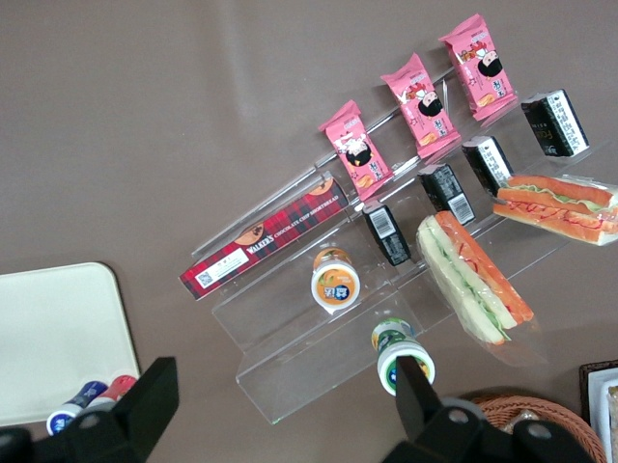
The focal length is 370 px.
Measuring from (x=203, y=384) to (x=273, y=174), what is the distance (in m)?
0.38

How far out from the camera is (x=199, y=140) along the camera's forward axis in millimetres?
559

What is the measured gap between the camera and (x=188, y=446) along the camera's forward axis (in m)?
0.66

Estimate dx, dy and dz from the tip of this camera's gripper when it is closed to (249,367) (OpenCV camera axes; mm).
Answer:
(-72, 120, 321)

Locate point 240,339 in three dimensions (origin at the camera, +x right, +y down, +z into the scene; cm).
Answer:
(-11.5, 17.1, 59.2)

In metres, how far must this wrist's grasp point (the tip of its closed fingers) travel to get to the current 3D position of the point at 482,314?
0.26

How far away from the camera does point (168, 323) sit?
0.61m

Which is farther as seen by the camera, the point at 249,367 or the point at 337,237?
the point at 337,237

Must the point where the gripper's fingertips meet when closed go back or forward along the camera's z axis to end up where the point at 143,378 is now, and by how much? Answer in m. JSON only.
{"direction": "back", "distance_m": 0.035}

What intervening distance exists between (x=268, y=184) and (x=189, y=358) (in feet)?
1.06

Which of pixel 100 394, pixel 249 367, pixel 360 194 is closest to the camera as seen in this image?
pixel 249 367

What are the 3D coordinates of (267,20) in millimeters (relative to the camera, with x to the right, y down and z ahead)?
(-64, -301, 526)

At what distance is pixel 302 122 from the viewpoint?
1.806ft

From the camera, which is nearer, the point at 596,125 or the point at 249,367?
the point at 249,367

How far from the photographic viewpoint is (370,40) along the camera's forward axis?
1.730ft

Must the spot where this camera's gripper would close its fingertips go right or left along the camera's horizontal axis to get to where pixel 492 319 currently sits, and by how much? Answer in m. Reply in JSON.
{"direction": "right", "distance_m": 0.177}

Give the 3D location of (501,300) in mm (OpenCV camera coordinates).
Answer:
(179, 65, 351)

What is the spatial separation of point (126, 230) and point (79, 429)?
1.816 ft

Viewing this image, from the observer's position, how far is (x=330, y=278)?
0.42m

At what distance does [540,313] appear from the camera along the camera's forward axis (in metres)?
0.60

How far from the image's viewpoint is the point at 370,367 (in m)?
0.62

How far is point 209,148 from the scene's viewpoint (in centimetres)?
56.1

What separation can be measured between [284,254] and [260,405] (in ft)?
0.69

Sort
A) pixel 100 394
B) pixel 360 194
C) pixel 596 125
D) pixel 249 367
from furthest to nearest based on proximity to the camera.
pixel 100 394 > pixel 596 125 > pixel 360 194 > pixel 249 367

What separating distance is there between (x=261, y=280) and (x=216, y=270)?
0.10 meters

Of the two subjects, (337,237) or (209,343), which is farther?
(209,343)

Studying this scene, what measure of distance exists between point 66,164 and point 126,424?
594mm
